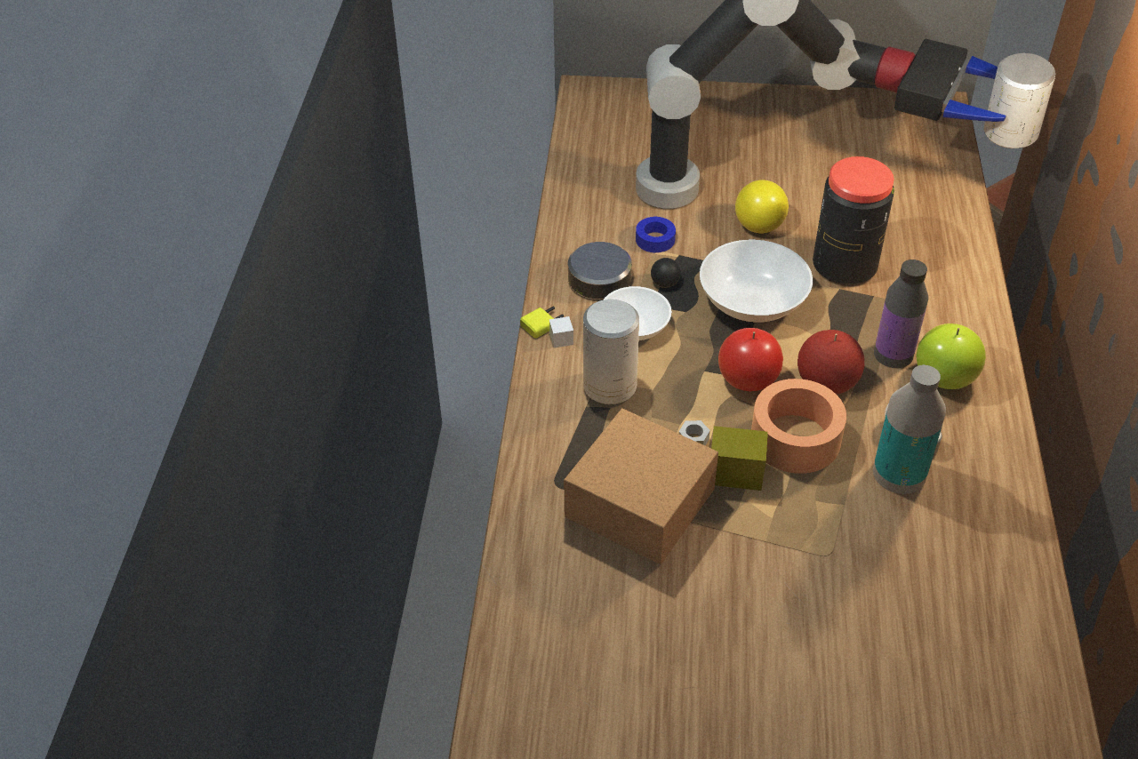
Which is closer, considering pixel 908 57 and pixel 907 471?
pixel 907 471

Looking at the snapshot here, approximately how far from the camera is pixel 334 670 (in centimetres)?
193.7

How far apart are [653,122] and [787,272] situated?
280mm

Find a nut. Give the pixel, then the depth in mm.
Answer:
[695, 429], 1572 mm

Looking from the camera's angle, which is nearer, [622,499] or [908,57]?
[622,499]

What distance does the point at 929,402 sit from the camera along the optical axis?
142.1cm

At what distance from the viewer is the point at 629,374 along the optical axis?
1.579 m

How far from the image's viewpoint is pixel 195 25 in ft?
12.671

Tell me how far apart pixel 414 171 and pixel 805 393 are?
6.577 ft

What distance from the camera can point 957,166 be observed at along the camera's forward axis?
1.931m

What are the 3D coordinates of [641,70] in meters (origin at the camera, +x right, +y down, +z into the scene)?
(0.115, -0.489, 2.085)

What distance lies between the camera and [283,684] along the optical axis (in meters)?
1.663

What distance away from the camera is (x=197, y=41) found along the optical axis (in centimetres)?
380.3

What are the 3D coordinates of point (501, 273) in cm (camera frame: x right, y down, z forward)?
(-15.8, -25.0, 310.1)

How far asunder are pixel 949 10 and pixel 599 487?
3.296 feet

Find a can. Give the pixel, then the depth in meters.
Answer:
[1020, 99], 1.735 meters

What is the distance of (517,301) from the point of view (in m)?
3.033

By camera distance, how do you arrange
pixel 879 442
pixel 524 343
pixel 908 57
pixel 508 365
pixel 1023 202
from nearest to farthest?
1. pixel 879 442
2. pixel 524 343
3. pixel 908 57
4. pixel 1023 202
5. pixel 508 365

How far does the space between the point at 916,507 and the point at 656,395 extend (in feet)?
1.103
